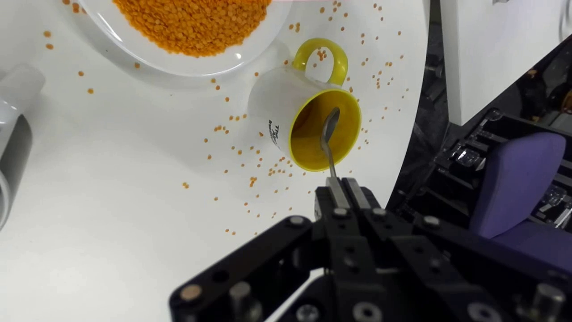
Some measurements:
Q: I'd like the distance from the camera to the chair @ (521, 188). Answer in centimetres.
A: 123.5 centimetres, roughly.
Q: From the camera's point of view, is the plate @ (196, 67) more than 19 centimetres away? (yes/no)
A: Yes
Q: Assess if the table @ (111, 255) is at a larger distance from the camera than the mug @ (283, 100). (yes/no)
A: Yes
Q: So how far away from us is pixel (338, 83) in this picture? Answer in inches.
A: Maybe 10.8 inches.
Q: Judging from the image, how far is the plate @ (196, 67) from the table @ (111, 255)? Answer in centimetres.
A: Roughly 22.4 centimetres.
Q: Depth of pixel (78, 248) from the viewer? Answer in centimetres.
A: Pixel (78, 248) sits about 31.3 centimetres away.
